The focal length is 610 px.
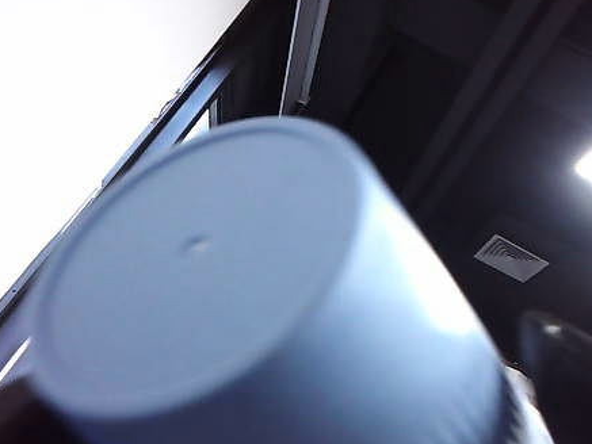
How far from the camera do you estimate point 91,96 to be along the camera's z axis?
1.267 m

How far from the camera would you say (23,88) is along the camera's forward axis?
3.548ft

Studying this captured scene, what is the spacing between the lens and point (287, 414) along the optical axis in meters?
0.079

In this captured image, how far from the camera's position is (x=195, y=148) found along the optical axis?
0.102 metres

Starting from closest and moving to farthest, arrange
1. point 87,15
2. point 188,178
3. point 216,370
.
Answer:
point 216,370, point 188,178, point 87,15

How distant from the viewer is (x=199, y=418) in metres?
0.077

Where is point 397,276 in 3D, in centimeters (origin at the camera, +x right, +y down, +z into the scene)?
(1.4, 0.8, 8.5)

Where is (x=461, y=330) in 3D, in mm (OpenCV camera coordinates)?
(26, 17, 96)

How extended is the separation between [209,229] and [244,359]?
23mm

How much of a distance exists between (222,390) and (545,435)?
0.227 ft

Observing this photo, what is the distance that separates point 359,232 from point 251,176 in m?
0.021

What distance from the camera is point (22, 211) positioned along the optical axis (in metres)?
1.245

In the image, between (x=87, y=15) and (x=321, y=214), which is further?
(x=87, y=15)

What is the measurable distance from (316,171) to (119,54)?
51.16 inches

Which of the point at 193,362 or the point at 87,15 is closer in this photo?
the point at 193,362

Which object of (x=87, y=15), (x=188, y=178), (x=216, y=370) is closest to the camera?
(x=216, y=370)

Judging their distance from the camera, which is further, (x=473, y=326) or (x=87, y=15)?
(x=87, y=15)

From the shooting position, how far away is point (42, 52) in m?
1.079

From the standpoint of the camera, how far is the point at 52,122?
1.194 m

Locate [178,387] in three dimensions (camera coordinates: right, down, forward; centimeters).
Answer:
(-1.4, 2.0, 7.6)

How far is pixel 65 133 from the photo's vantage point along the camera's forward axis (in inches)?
49.26

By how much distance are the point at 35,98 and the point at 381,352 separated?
1164mm
